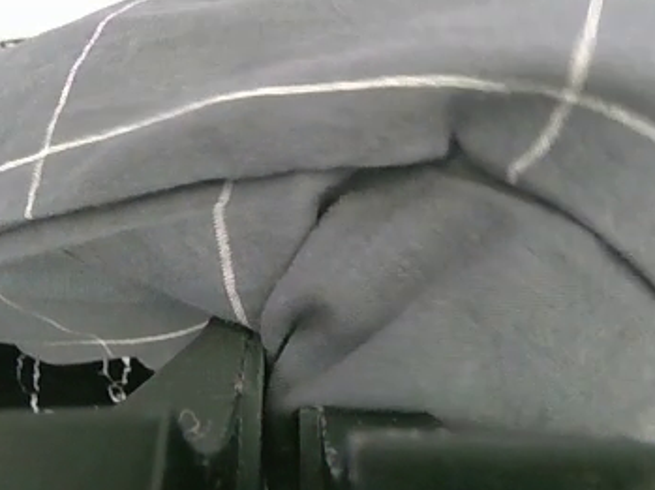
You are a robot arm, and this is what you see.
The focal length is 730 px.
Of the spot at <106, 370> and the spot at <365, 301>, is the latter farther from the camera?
nope
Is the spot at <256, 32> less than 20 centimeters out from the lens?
yep
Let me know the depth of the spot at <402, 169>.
about 10.6 centimeters
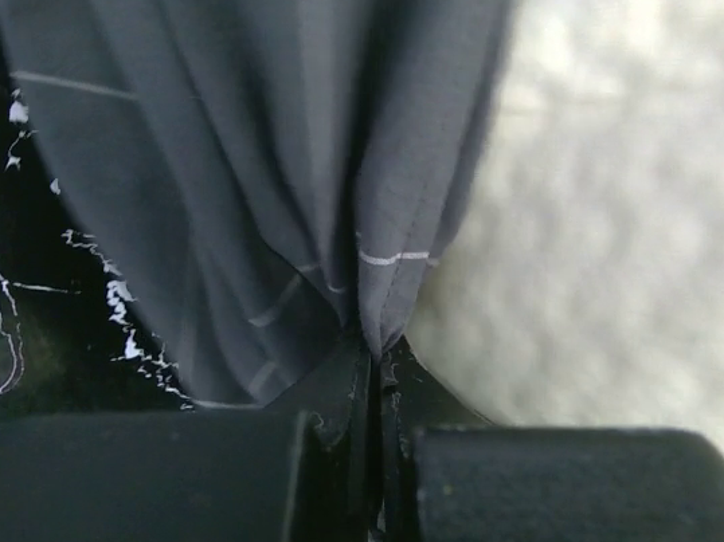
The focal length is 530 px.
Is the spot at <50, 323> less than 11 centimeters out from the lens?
nope
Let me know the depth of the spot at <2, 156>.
about 20.1 centimeters
